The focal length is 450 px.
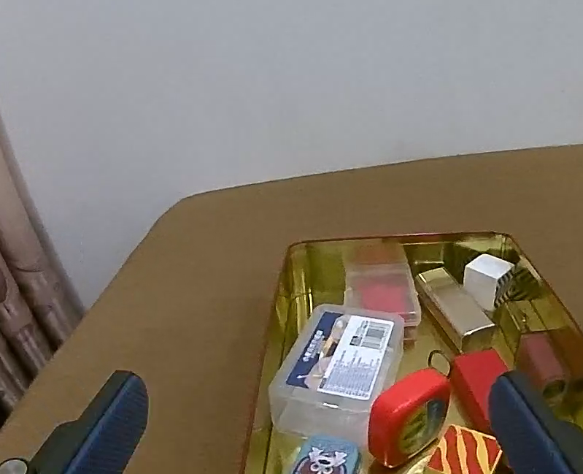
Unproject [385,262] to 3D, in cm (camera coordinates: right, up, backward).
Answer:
(7.3, -2.0, -34.6)

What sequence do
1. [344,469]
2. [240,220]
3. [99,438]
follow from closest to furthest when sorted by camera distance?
[99,438]
[344,469]
[240,220]

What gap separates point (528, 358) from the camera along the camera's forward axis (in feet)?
0.795

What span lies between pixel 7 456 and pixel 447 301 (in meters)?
0.318

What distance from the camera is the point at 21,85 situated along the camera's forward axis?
0.636 m

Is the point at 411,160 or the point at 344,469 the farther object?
the point at 411,160

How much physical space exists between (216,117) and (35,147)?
34.3cm

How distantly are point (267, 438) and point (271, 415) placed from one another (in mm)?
16

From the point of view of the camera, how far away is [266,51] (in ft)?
1.922

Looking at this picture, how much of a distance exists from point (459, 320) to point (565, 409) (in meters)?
0.094

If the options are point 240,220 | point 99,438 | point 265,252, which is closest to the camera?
point 99,438

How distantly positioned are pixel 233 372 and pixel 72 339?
0.165 m

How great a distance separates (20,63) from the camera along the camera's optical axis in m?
0.617

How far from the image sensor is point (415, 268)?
346 mm

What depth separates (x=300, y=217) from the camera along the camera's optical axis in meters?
0.533

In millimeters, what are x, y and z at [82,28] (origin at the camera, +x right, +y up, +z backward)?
(-323, 316, -585)

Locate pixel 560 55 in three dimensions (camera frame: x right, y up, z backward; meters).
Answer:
(0.382, 0.265, -0.530)

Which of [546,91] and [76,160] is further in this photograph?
[76,160]

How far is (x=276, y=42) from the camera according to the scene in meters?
0.578

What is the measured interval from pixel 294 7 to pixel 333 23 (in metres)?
0.057

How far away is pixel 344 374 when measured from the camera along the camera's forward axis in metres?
0.229

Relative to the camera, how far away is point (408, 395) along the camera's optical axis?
0.195 metres
